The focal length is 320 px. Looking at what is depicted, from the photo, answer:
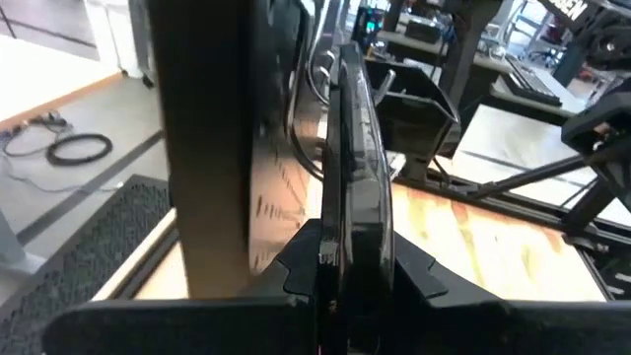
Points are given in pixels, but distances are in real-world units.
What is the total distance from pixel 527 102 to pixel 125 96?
3.091 meters

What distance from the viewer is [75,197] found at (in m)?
1.856

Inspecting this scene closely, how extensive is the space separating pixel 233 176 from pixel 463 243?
0.616 metres

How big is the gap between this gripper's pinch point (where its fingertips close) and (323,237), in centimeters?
2.5

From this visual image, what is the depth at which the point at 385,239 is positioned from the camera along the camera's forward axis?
6.2cm

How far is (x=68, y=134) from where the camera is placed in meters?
2.316

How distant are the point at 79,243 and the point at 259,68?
0.772m

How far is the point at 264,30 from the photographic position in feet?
0.232

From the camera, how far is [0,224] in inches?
49.53

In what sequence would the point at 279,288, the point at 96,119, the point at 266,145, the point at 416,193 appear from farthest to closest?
1. the point at 96,119
2. the point at 416,193
3. the point at 266,145
4. the point at 279,288

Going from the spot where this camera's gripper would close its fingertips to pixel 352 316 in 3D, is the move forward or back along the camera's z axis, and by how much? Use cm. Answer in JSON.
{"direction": "back", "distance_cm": 4.4}

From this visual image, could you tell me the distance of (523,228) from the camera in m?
0.679

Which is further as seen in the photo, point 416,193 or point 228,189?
point 416,193

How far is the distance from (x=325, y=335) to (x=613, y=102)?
0.349 metres

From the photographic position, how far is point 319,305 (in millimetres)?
68

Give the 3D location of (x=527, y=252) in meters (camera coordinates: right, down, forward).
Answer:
(0.411, 0.141, 0.619)

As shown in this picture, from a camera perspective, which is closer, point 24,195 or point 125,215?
point 125,215

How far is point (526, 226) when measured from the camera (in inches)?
26.93

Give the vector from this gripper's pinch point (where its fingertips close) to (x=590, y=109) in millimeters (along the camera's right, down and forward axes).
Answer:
(248, -86, 190)

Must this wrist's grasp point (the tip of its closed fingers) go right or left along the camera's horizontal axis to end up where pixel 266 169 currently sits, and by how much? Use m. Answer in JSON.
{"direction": "left", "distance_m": 0.025}

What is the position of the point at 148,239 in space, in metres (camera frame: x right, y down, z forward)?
(-0.257, 0.088, 0.480)

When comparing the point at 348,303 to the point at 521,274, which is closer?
the point at 348,303

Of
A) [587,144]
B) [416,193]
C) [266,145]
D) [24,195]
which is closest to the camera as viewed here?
[266,145]

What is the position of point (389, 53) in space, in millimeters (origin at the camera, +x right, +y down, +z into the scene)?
(243, -430, 1079)

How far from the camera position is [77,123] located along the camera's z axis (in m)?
2.445

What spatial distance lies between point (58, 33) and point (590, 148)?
3.770 m

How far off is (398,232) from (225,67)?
0.566 metres
